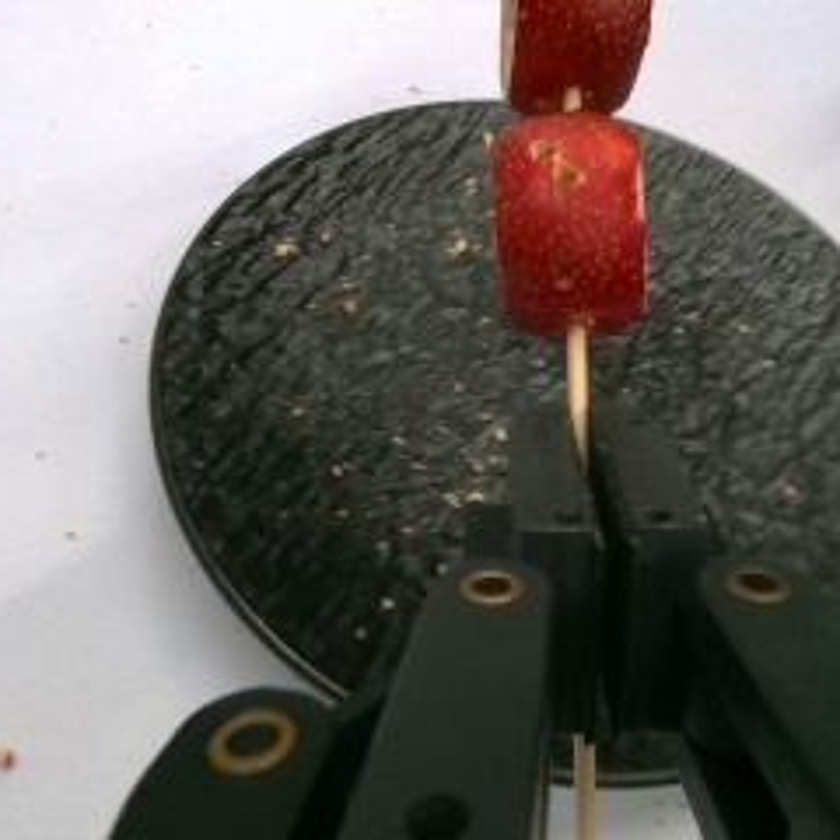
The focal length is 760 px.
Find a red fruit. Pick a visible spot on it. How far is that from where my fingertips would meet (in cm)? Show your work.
Where the fingertips would meet: at (566, 464), depth ≈ 11.2 cm
Red fruit: at (565, 155), depth ≈ 9.4 cm
Ahead = object depth - fingertip depth = 9.4 - 11.2 = -1.8 cm
Right of the fingertips ≈ -0.2 cm
Down from the fingertips ≈ -3.9 cm
Total distance = sqrt(ahead^2 + right^2 + down^2) = sqrt((-1.8)^2 + (-0.2)^2 + (-3.9)^2) = 4.3 cm
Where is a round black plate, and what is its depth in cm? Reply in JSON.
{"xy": [344, 372], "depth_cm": 19.6}
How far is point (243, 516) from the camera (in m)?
0.163
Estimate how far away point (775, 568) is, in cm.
7.3
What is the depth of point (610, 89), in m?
0.109
